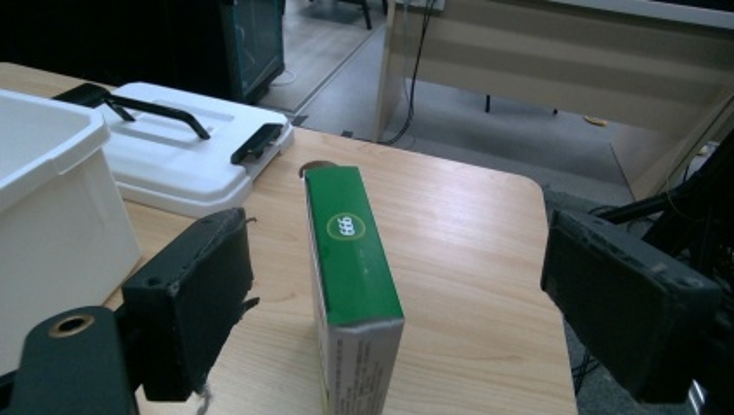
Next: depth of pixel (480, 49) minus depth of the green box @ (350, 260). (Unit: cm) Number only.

120.1

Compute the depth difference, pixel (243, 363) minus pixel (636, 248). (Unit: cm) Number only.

18.1

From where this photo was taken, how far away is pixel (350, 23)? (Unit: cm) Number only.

302.0

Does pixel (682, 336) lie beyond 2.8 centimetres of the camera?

Yes.

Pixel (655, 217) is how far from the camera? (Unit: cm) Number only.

137.8

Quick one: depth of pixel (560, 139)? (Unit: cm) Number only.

187.3

